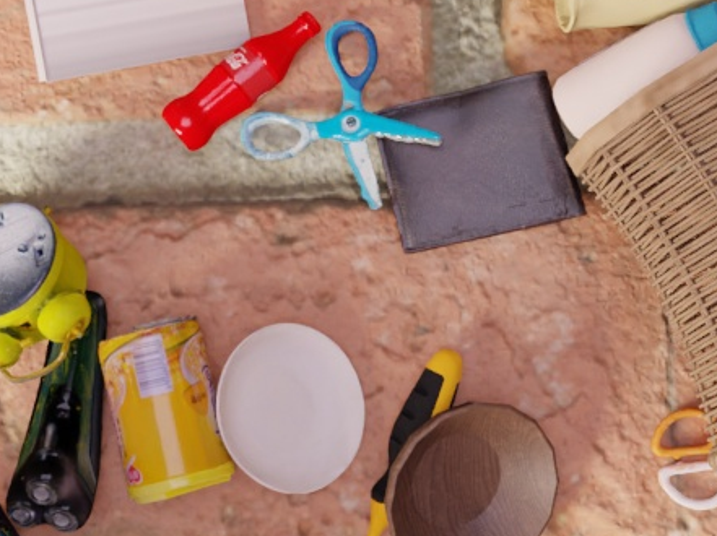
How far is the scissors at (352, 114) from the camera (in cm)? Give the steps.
Opposite edges: (370, 29), (251, 157)
True size across the line of sight ≈ 11.5 cm
Size in pixels = √((370 − 251)² + (157 − 29)²) = 175 px
Focal length ≈ 1490 px
Distance from the camera = focal length × true size ÷ size in pixels = 1490 × 11.5 ÷ 175 = 97.9 cm
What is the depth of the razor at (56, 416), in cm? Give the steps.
Opposite edges: (96, 291), (27, 527)
True size across the line of sight ≈ 15.4 cm
Size in pixels = √((96 − 27)² + (527 − 291)²) = 246 px
Distance from the camera = focal length × true size ÷ size in pixels = 1490 × 15.4 ÷ 246 = 93.3 cm
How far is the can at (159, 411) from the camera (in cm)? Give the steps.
Opposite edges: (145, 327), (184, 494)
True size across the line of sight ≈ 10.7 cm
Size in pixels = √((184 − 145)² + (494 − 327)²) = 171 px
Distance from the camera = focal length × true size ÷ size in pixels = 1490 × 10.7 ÷ 171 = 93.2 cm
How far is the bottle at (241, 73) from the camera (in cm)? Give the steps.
Opposite edges: (174, 133), (316, 18)
True size across the line of sight ≈ 12.0 cm
Size in pixels = √((316 − 174)² + (133 − 18)²) = 183 px
Distance from the camera = focal length × true size ÷ size in pixels = 1490 × 12.0 ÷ 183 = 97.7 cm
